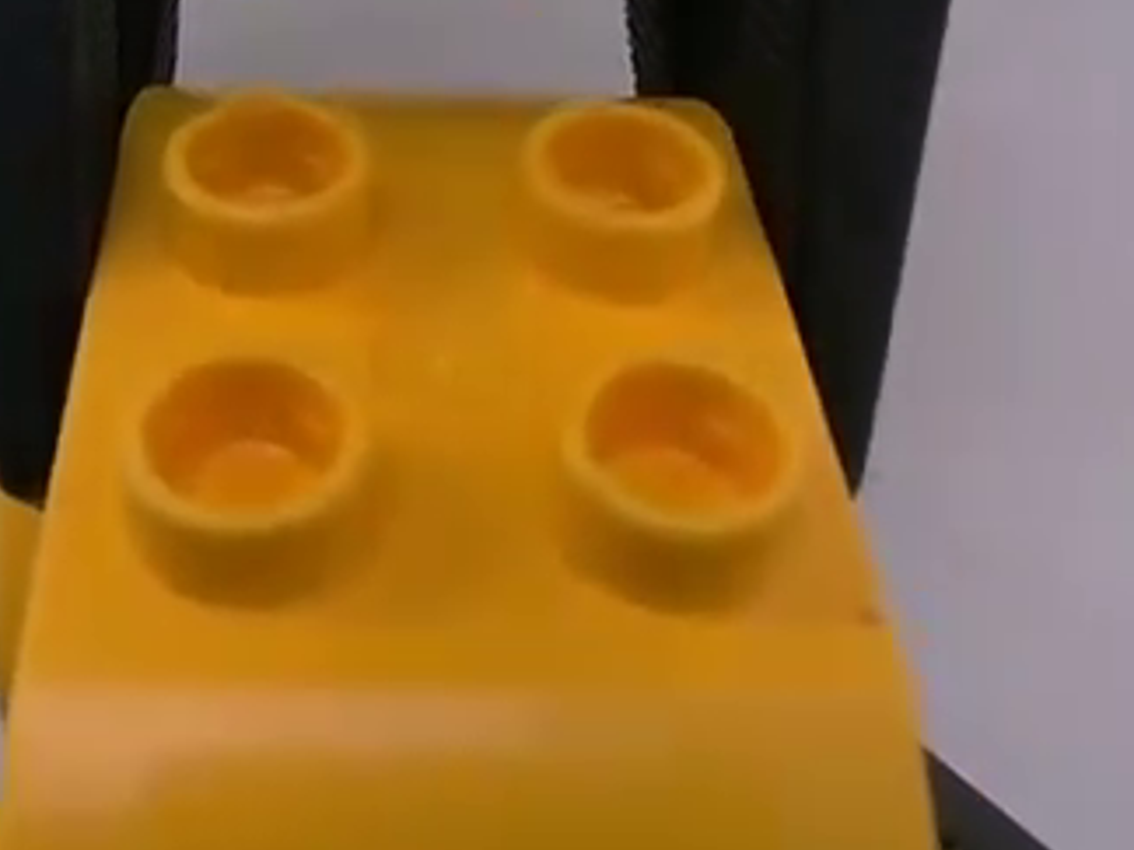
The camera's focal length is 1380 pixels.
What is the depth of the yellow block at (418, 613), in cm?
5.3
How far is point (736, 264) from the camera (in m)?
0.069
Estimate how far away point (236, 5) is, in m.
0.182
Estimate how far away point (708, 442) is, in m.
0.061
